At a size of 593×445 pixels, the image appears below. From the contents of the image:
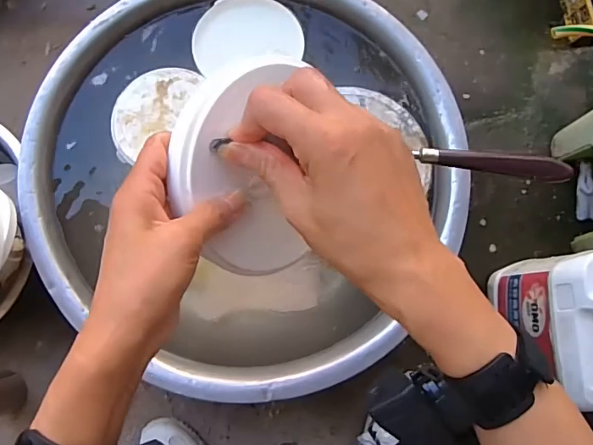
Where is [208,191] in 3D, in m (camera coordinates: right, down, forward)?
(-0.052, -0.019, 0.306)

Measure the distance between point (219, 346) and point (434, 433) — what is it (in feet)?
1.546

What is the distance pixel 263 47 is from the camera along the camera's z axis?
2.160ft

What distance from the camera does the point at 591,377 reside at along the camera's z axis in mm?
504

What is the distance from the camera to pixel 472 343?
0.799 ft

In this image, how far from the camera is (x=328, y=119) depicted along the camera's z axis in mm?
252

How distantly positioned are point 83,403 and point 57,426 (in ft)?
0.070

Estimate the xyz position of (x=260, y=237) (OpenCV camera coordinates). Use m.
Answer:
(-0.023, 0.009, 0.331)

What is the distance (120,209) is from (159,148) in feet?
0.146

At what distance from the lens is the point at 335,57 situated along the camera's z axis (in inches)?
25.90

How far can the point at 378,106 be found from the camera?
65.6 cm

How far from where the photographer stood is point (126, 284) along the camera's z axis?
0.829 ft

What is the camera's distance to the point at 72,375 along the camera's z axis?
24.3 cm

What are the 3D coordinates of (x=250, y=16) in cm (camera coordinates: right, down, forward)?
(-5.6, -27.7, 65.9)

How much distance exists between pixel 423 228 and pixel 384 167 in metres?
0.037

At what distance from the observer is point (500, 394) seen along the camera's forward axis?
242 mm
